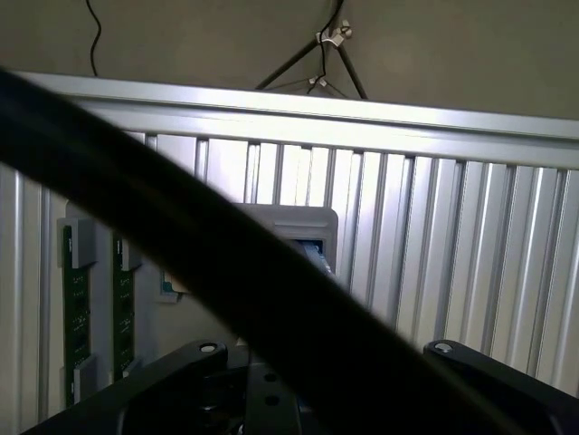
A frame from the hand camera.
(1) What's the depth to the spot at pixel <498, 148>?
Solution: 27.7 centimetres from the camera.
(2) What's the depth to the spot at pixel <331, 263>?
Solution: 27.3 centimetres from the camera.
(3) What's the depth to the spot at pixel <409, 14>?
Solution: 111.6 centimetres from the camera.
(4) What's the depth to the spot at pixel <464, 135>?
Solution: 27.7 centimetres from the camera.
(5) What's the depth to the spot at pixel <93, 339>?
Solution: 27.4 centimetres from the camera.
(6) What's the depth to the spot at pixel <517, 181>?
Solution: 27.9 centimetres from the camera.
